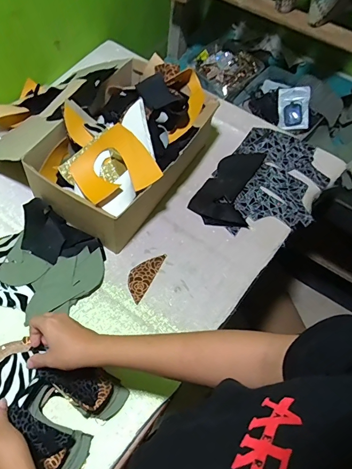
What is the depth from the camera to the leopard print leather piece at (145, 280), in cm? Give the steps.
Opposite edges: (164, 254), (135, 303)
Actual size parallel to the image plane: about 10.0 cm
Apparent size = sqrt((164 - 135)^2 + (303 - 254)^2) = 57 px
Focal length: about 370 px
Distance = focal length * actual size / apparent size = 370 * 10.0 / 57 = 64.9 cm
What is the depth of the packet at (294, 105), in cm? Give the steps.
Opposite edges: (294, 87), (294, 131)
Actual size parallel to the image plane: about 10.5 cm
Apparent size = 131 - 87 = 44 px
Distance = focal length * actual size / apparent size = 370 * 10.5 / 44 = 88.3 cm
